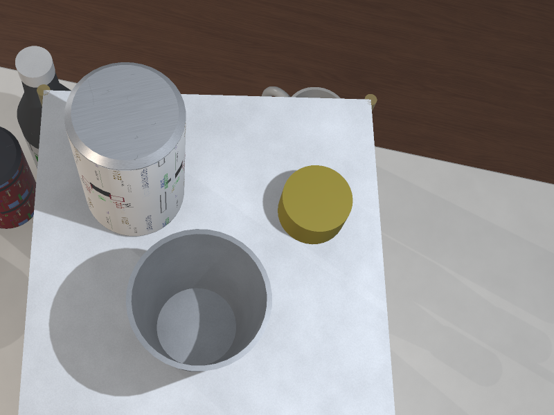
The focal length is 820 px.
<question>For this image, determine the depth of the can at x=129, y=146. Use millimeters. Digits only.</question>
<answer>439</answer>
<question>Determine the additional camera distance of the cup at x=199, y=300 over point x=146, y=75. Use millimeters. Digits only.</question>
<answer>79</answer>
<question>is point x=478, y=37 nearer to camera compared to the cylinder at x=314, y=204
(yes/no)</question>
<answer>No</answer>
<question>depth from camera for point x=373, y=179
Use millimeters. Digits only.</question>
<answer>583</answer>
